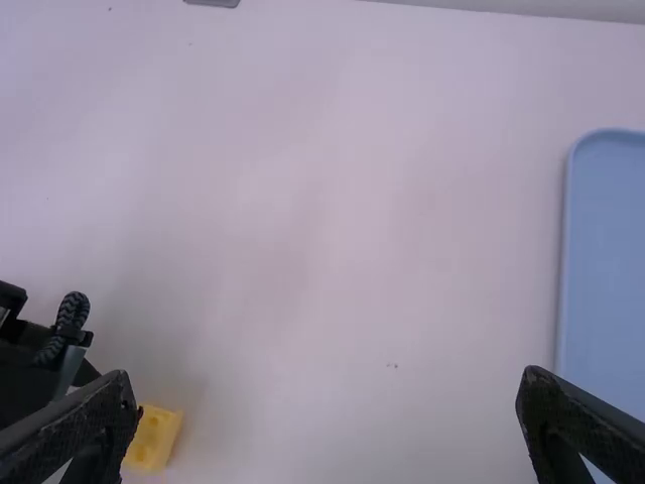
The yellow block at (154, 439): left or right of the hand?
left
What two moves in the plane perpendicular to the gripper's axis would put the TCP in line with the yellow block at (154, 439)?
9.7 centimeters to the left; 12.3 centimeters down
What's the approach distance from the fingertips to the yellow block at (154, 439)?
8.2 centimeters
